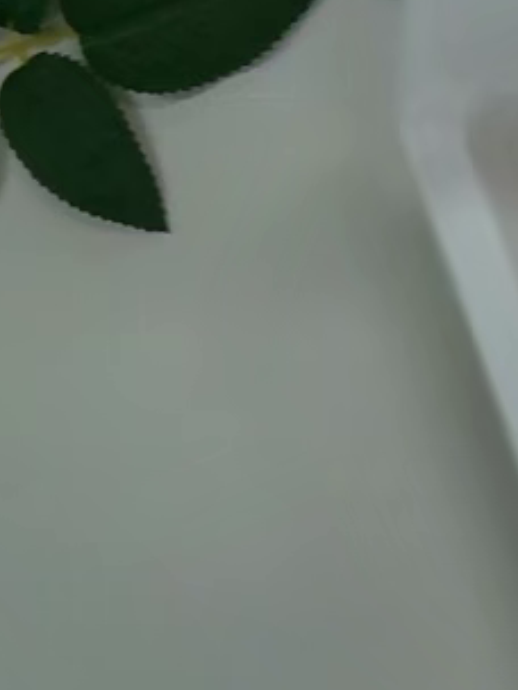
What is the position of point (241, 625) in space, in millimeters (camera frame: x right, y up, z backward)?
(-5, -86, -266)

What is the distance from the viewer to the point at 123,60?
242mm

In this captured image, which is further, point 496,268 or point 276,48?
point 276,48

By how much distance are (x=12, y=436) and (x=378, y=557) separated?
4.94 inches

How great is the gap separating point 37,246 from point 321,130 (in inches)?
3.74

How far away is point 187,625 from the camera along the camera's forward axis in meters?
0.274

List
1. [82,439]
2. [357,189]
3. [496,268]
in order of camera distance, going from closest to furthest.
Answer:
[496,268] → [357,189] → [82,439]

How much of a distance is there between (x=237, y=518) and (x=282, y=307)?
65 millimetres

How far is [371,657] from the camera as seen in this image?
0.821 ft

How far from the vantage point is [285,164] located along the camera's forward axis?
0.237m

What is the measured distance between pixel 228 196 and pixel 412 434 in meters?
0.081

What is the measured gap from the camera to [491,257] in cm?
18.0

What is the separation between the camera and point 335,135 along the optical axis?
0.231 metres

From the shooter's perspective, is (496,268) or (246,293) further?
(246,293)

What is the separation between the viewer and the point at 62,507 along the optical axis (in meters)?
0.287

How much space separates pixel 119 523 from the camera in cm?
27.8

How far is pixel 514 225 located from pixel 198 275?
0.095m

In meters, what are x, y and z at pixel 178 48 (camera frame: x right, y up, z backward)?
(-0.020, 0.075, -0.237)

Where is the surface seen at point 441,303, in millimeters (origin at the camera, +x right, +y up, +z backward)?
(46, 10, -226)

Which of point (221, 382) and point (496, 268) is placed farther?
point (221, 382)

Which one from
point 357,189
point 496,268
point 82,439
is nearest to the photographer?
point 496,268

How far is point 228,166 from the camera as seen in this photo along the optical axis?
0.801 feet

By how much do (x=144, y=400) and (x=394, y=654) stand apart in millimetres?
104
